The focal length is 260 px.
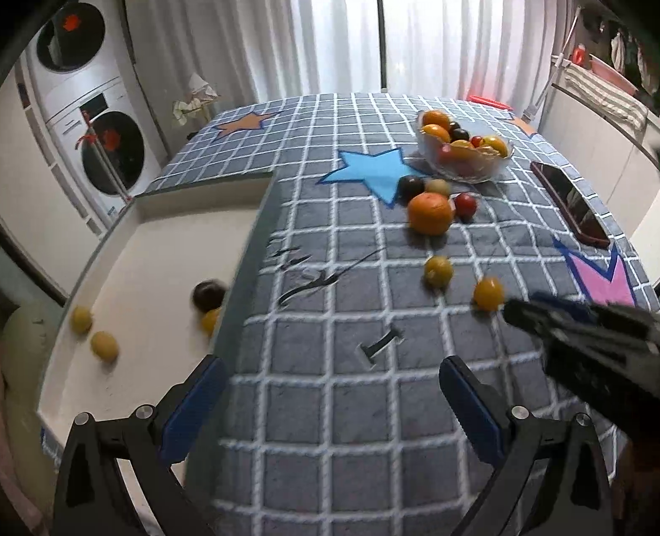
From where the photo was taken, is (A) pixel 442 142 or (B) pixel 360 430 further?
(A) pixel 442 142

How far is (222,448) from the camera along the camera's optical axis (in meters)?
0.119

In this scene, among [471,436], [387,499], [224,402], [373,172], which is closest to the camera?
[471,436]

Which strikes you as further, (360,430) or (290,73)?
(290,73)

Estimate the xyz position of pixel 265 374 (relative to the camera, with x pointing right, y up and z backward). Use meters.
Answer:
(-0.040, -0.066, -0.149)

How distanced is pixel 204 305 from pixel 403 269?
14.5cm

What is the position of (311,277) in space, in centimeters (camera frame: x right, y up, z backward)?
(-1.4, -0.7, -19.2)

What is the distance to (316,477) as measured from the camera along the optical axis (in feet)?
0.352

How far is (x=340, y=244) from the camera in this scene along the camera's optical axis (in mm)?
211

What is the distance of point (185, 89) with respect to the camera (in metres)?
1.063

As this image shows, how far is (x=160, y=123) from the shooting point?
1.425 metres

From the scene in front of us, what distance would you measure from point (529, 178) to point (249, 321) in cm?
38.4

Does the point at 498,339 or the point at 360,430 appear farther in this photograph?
the point at 498,339

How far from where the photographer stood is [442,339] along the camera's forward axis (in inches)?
6.03

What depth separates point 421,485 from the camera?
0.321 feet

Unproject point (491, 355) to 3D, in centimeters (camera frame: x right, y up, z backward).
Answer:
(10.7, -5.7, -14.0)

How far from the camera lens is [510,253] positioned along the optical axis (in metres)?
0.190

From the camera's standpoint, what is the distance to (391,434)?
4.75 inches

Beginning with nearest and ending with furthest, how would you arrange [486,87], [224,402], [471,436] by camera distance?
[471,436]
[224,402]
[486,87]

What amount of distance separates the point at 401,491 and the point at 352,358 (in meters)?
0.089

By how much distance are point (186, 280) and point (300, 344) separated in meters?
0.121

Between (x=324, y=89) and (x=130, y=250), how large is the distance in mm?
1471

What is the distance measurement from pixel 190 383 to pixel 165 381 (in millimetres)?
103
